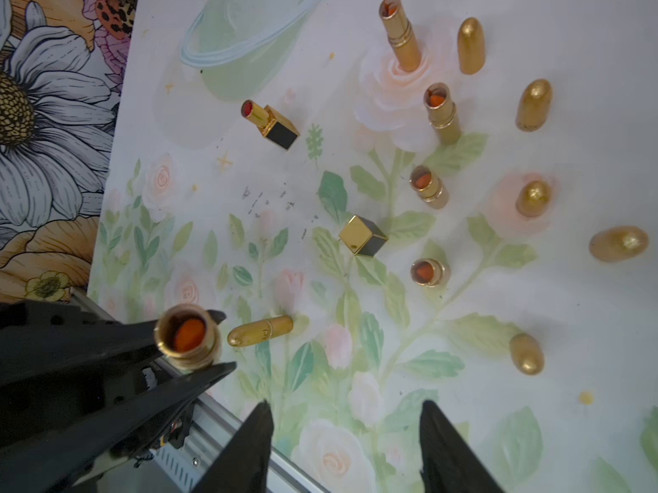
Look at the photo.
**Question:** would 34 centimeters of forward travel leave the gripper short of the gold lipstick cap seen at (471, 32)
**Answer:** no

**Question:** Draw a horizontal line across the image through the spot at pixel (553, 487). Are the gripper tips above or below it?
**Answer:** above

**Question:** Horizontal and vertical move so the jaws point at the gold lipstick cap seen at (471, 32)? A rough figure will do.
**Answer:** 9 centimeters to the right, 13 centimeters up

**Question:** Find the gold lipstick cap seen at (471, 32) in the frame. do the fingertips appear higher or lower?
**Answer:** lower

